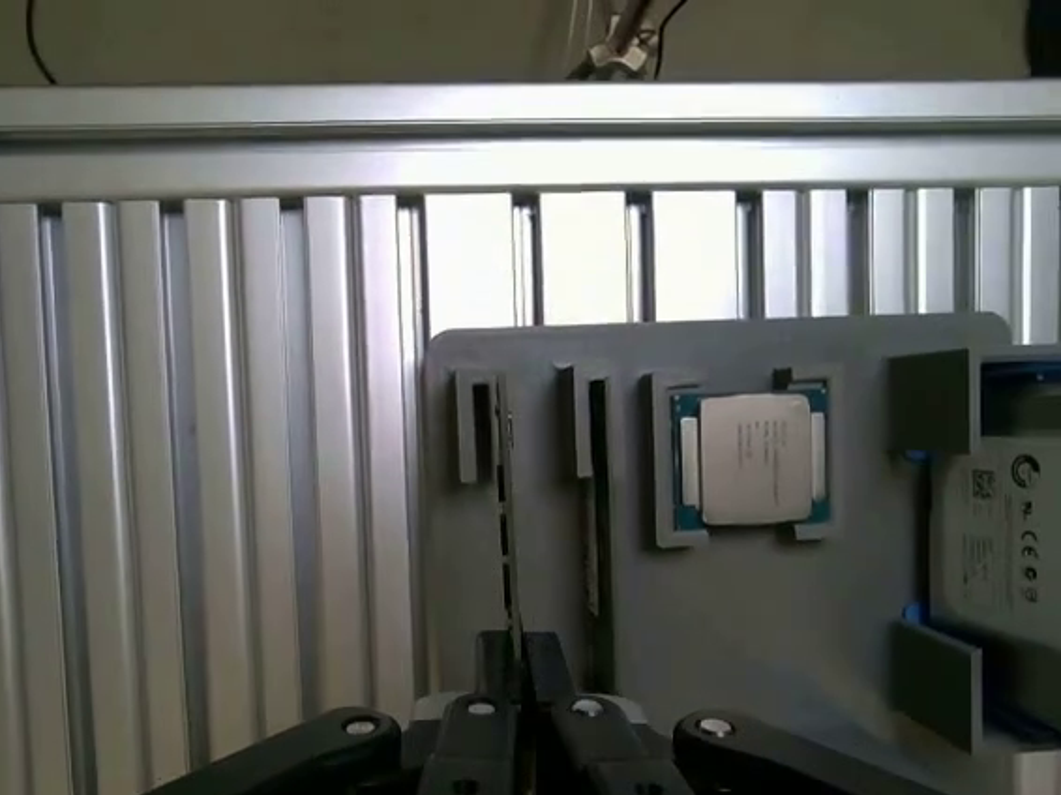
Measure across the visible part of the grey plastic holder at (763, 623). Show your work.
True span ~ 17.1 cm
Opposite edges: (426, 564), (915, 562)
Span in the image = sqrt((915 - 426)**2 + (564 - 562)**2) = 489 px
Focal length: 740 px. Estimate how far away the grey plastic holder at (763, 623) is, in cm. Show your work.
Distance from the camera = focal length * true span / span in the image = 740 * 17.1 / 489 = 25.9 cm
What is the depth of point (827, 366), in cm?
24.1
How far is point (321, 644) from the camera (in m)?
0.26
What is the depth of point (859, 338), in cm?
25.3
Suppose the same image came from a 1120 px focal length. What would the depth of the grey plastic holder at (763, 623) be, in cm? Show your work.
Distance from the camera = focal length * true span / span in the image = 1120 * 17.1 / 489 = 39.2 cm
